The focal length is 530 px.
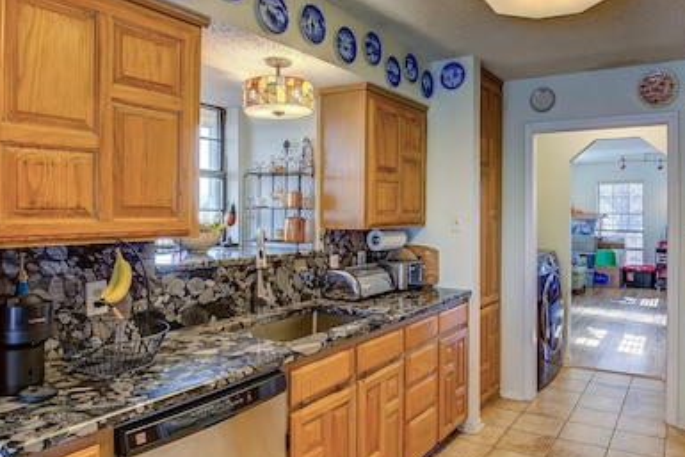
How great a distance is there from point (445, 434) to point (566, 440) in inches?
30.3

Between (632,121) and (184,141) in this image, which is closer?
(184,141)

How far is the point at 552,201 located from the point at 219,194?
299 cm

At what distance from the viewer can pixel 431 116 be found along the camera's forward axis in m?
3.41

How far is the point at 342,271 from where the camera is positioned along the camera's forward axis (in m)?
2.89

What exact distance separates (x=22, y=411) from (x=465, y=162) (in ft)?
8.52

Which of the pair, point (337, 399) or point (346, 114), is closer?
point (337, 399)

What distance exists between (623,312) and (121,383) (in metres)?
6.68

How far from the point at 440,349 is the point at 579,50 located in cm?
198

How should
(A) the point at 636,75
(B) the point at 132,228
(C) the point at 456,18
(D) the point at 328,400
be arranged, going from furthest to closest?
(A) the point at 636,75 > (C) the point at 456,18 > (D) the point at 328,400 > (B) the point at 132,228

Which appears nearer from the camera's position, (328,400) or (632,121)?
(328,400)

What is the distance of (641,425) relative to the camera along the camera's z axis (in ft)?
10.7

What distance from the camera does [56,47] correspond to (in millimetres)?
1553

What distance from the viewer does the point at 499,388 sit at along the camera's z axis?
386cm

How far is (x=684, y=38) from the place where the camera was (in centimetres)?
275

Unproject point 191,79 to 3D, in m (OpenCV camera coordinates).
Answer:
(-0.52, -0.53, 1.90)

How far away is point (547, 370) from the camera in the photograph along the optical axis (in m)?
4.03

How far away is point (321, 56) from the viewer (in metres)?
2.46

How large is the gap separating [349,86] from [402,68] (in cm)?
43

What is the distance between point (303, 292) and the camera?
2892mm

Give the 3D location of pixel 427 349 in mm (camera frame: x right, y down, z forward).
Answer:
(467, 642, 2806)

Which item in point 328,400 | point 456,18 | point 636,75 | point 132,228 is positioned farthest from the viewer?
point 636,75

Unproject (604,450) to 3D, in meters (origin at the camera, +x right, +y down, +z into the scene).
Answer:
(1.52, 1.29, 2.96)
